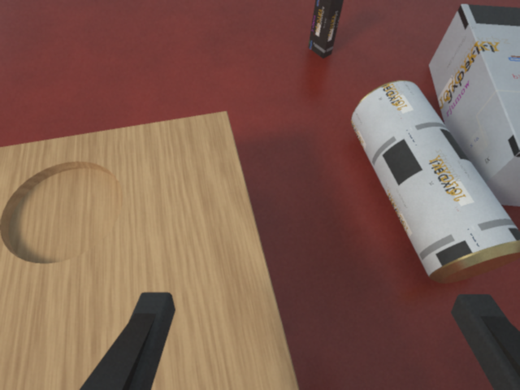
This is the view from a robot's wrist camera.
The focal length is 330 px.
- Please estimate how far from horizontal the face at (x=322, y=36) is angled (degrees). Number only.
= 89
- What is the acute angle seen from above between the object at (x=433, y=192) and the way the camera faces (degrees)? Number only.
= 15
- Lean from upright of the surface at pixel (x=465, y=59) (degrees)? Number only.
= 0
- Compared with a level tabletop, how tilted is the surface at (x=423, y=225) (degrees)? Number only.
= 69
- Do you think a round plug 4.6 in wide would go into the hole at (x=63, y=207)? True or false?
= false
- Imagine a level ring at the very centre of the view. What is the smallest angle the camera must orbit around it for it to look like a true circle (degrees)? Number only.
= 31
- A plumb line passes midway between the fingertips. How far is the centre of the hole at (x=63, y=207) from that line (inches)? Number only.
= 4.7
